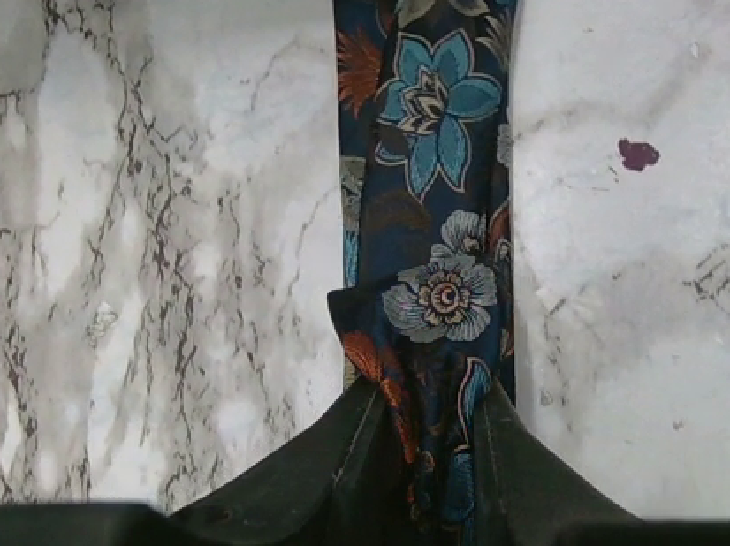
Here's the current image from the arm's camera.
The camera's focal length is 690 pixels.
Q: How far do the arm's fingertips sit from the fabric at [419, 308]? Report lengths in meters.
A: Distance from the claw tips to the fabric at [419, 308] is estimated at 0.024 meters.
